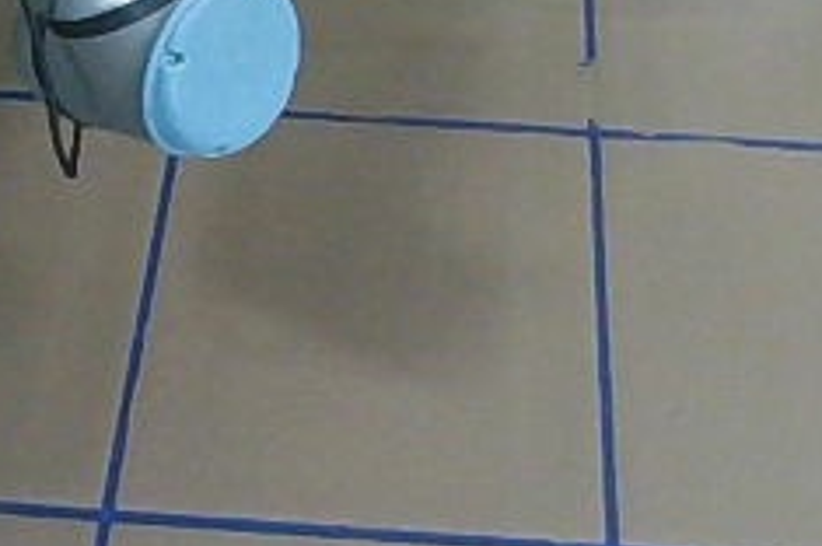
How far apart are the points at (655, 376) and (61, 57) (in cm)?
57.5
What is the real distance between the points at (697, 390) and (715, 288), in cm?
10.3
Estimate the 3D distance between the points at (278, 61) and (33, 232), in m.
0.464
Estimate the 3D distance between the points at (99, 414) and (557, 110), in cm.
51.9
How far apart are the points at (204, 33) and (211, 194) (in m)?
0.468
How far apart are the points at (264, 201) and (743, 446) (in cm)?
46.6
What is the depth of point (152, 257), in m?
1.156
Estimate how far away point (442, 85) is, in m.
1.273
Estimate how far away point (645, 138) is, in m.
1.233
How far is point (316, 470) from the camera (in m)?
1.046
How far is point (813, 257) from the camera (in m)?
1.161
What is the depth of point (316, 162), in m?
1.219
